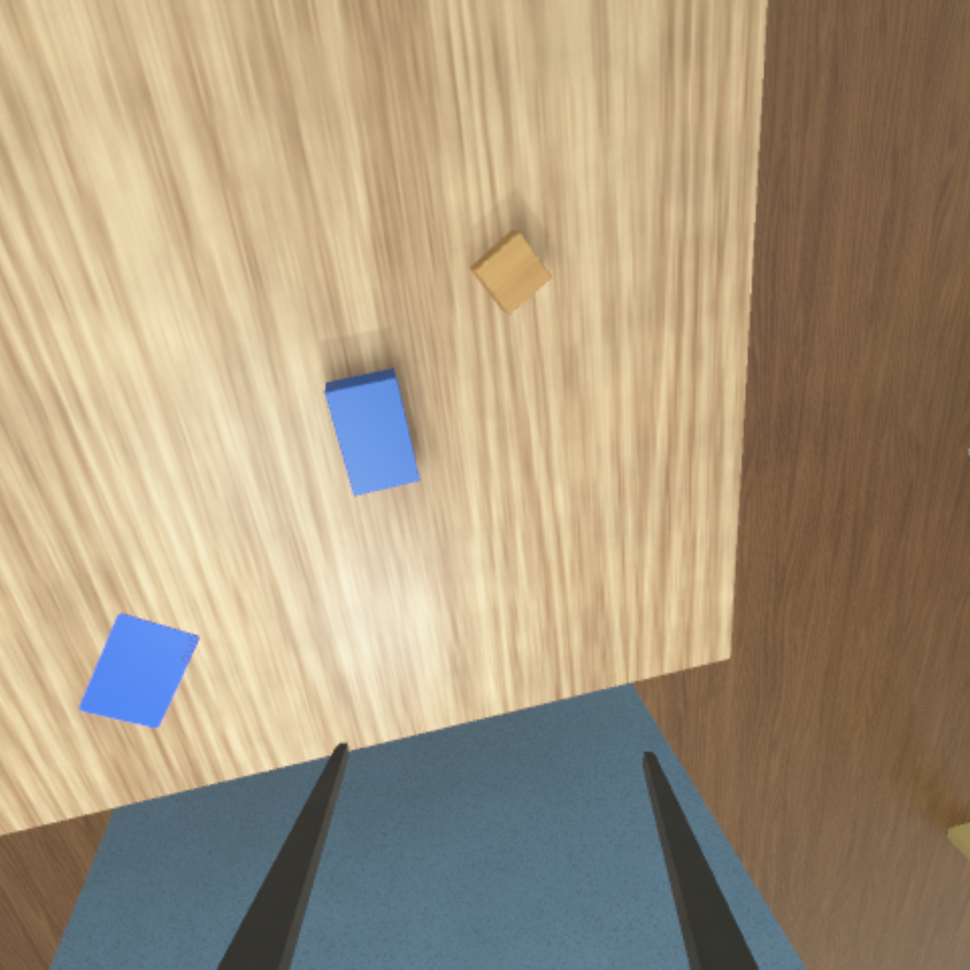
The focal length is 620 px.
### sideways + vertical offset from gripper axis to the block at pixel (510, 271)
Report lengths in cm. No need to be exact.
right by 0 centimeters, up by 8 centimeters

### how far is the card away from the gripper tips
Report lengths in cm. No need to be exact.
39 centimeters

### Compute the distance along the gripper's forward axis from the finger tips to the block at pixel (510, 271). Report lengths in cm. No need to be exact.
28 centimeters

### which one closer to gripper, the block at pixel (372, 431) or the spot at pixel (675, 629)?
the block at pixel (372, 431)

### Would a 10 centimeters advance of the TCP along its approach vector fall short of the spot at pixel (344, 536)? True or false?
true

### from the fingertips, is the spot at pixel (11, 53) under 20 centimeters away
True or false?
false

